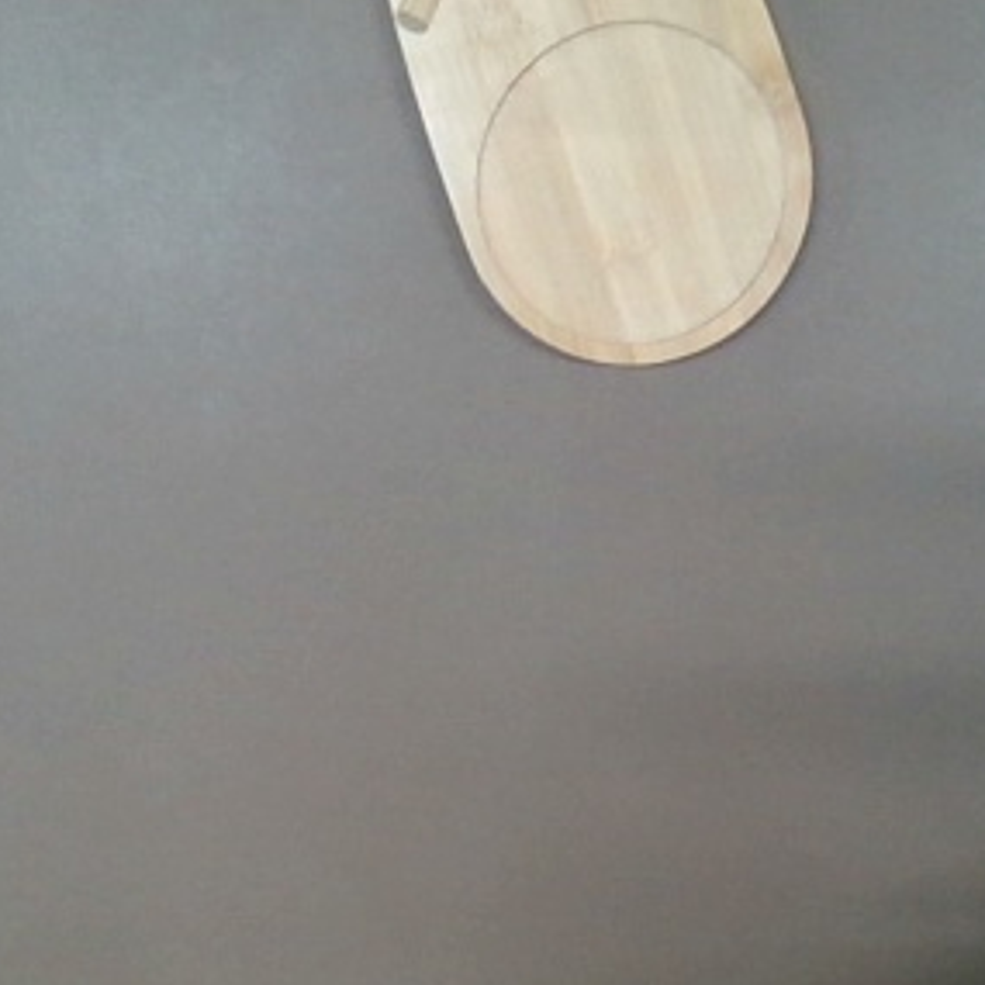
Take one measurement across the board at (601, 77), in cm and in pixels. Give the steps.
Actual size ~ 13.5 cm
Endpoints: (430, 140), (767, 17)
Size in pixels = sqrt((767 - 430)**2 + (140 - 17)**2) = 359 px
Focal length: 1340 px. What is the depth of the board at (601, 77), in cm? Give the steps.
Depth = focal length * actual size / size in pixels = 1340 * 13.5 / 359 = 50.4 cm
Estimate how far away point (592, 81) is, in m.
0.51
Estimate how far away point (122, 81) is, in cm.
51.9
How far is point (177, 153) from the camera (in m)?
0.53
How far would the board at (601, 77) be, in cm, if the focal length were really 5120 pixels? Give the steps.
Depth = focal length * actual size / size in pixels = 5120 * 13.5 / 359 = 192.5 cm
